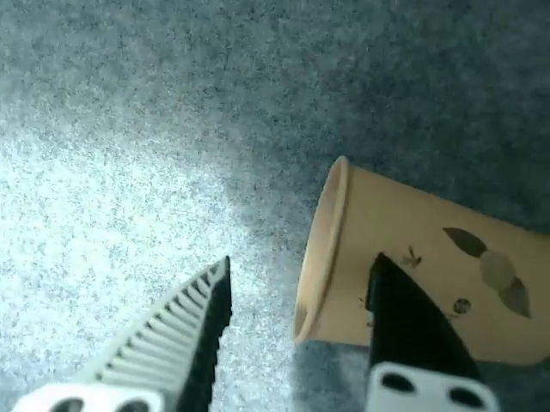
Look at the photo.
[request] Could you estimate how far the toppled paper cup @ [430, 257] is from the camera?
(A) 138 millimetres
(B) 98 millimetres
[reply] A
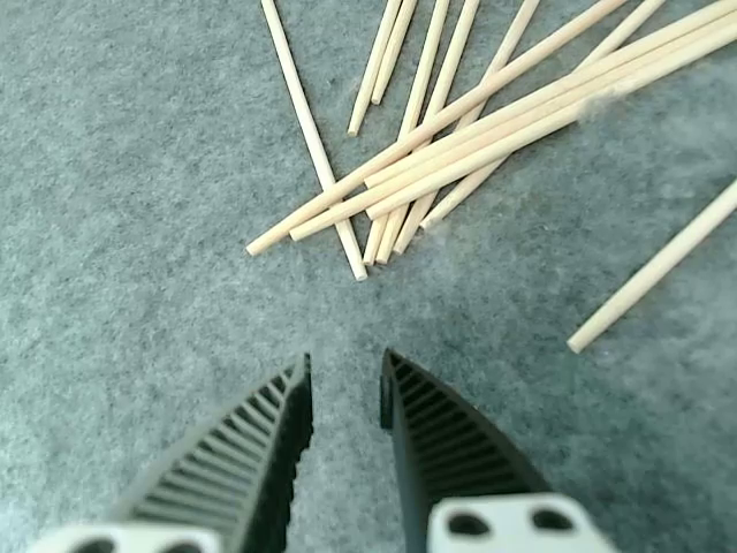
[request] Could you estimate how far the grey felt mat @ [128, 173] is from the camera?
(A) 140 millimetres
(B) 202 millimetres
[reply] B
